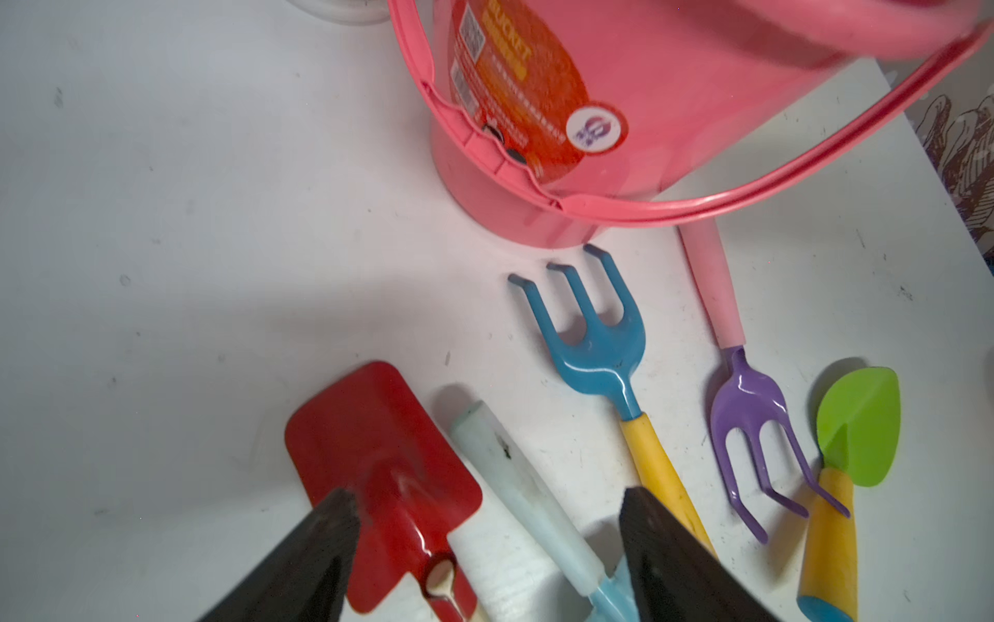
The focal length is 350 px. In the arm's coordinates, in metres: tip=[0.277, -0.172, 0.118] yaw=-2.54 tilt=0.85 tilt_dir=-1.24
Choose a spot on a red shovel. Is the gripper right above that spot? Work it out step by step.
Red shovel: at (367, 443)
Going straight down, the gripper lands at: (441, 472)
Gap right in the picture ≈ -0.036 m
Gap up in the picture ≈ 0.013 m
Picture right, in the arm's axes = (cos(yaw), sin(yaw)) = (cos(-2.54), sin(-2.54)) = (-0.824, -0.566)
Picture up, in the arm's axes = (-sin(yaw), cos(yaw)) = (0.566, -0.824)
Move = gap right · picture right + gap up · picture up = -0.036 · (-0.824, -0.566) + 0.013 · (0.566, -0.824) = (0.037, 0.010) m
Target = tip + move = (0.277, -0.172) + (0.037, 0.010) = (0.314, -0.162) m
Distance to move = √(0.037² + 0.010²) = 0.038 m
Lined up (within 0.02 m)? 0.038 ≥ 0.02, so no
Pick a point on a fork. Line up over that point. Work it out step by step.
Fork: at (595, 366)
Going straight down, the gripper lands at: (441, 472)
Gap right in the picture ≈ 0.091 m
Gap up in the picture ≈ 0.054 m
Picture right, in the arm's axes = (cos(yaw), sin(yaw)) = (cos(-2.54), sin(-2.54)) = (-0.824, -0.566)
Picture up, in the arm's axes = (-sin(yaw), cos(yaw)) = (0.566, -0.824)
Move = gap right · picture right + gap up · picture up = 0.091 · (-0.824, -0.566) + 0.054 · (0.566, -0.824) = (-0.044, -0.096) m
Target = tip + move = (0.277, -0.172) + (-0.044, -0.096) = (0.233, -0.268) m
Distance to move = √((-0.044)² + (-0.096)²) = 0.106 m
Lined up before moving (within 0.02 m)? 0.106 ≥ 0.02, so no
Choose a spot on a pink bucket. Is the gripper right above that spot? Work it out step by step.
Pink bucket: at (585, 98)
Going straight down, the gripper lands at: (441, 472)
Gap right in the picture ≈ 0.029 m
Gap up in the picture ≈ 0.124 m
Picture right, in the arm's axes = (cos(yaw), sin(yaw)) = (cos(-2.54), sin(-2.54)) = (-0.824, -0.566)
Picture up, in the arm's axes = (-sin(yaw), cos(yaw)) = (0.566, -0.824)
Move = gap right · picture right + gap up · picture up = 0.029 · (-0.824, -0.566) + 0.124 · (0.566, -0.824) = (0.046, -0.119) m
Target = tip + move = (0.277, -0.172) + (0.046, -0.119) = (0.323, -0.291) m
Distance to move = √(0.046² + (-0.119)²) = 0.128 m
Lined up (within 0.02 m)? 0.128 ≥ 0.02, so no
